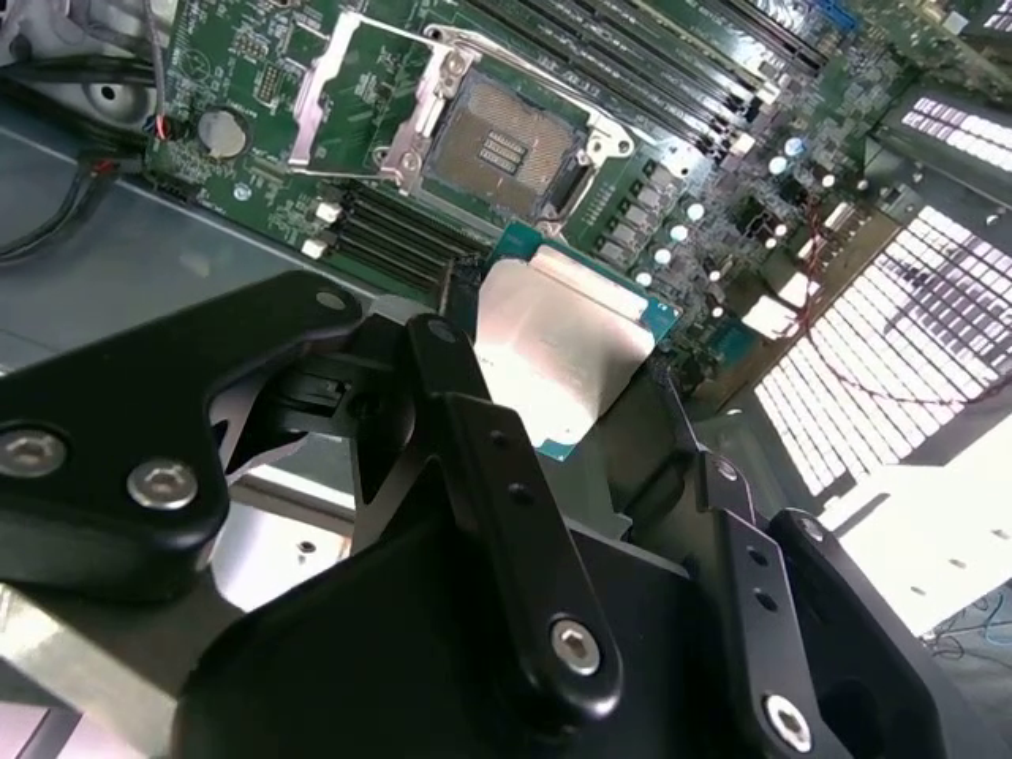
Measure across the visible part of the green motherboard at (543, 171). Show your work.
Real size: about 32.9 cm
Edge pixels: (152, 171), (860, 171)
Size in the image = 860 - 152 = 708 px
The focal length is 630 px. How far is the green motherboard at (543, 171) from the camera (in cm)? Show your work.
Distance from the camera = focal length * real size / size in the image = 630 * 32.9 / 708 = 29.3 cm
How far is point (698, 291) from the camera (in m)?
0.327
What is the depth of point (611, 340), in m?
0.149
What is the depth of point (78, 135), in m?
0.288
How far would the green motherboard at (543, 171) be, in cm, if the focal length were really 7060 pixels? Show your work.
Distance from the camera = focal length * real size / size in the image = 7060 * 32.9 / 708 = 328.1 cm
